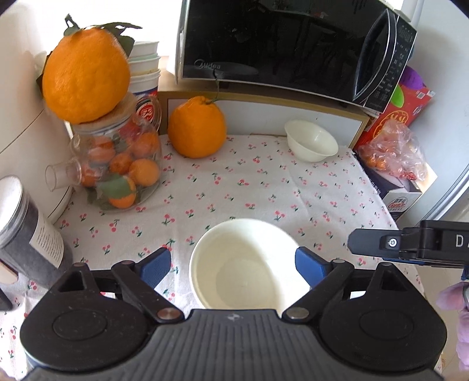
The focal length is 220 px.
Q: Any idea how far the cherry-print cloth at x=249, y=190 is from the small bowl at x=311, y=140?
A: The distance is about 20.7 cm.
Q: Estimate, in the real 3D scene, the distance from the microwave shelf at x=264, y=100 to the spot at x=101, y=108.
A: I'd say 31.6 cm.
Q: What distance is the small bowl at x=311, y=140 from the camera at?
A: Roughly 43.2 cm.
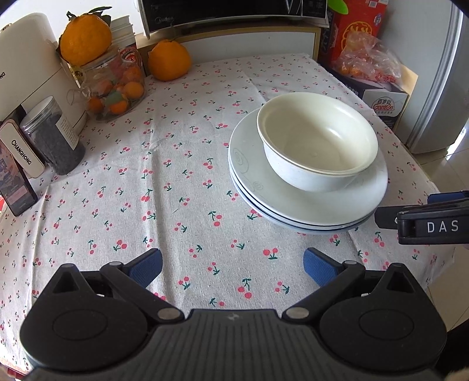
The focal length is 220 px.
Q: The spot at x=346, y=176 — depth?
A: About 15.2 cm.
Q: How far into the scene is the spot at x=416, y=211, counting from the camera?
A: Somewhere near 9.4 cm.
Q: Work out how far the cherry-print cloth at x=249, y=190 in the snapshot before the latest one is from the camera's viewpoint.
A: It's 33.1 cm away.
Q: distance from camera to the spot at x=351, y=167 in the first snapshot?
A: Its depth is about 42.5 cm.
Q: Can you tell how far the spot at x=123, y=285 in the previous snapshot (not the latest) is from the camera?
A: Approximately 7.3 cm.
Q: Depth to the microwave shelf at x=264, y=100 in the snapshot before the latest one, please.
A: I'd estimate 39.8 cm.
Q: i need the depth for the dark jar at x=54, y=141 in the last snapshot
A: 24.3 cm.
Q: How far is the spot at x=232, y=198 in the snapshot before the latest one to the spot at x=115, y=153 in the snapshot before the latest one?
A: ~17.1 cm
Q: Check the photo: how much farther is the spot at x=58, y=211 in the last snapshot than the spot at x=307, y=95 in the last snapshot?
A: Estimated 3.6 cm.
